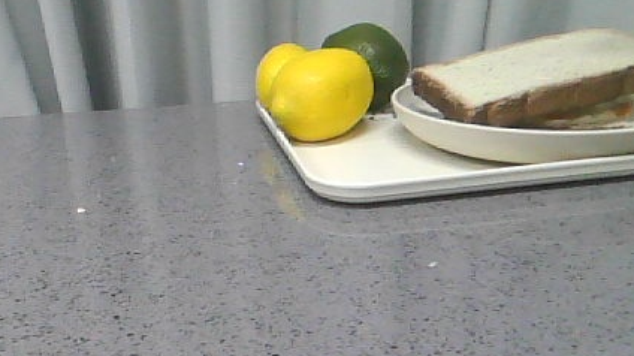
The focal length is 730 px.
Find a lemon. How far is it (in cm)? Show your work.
Position in the image: (322, 91)
Edges: (271, 94), (373, 94)
Size in the image = 373 - 271 = 102 px
Physical size ~ 7.5 cm
Depth = focal length * physical size / size in the image = 730 * 7.5 / 102 = 53.7 cm
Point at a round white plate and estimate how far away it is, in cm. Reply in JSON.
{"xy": [474, 141], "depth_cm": 44.6}
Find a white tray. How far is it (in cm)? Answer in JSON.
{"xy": [379, 163], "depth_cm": 48.0}
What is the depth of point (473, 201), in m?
0.413
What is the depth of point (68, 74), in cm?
67.7
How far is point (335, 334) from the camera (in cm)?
28.8
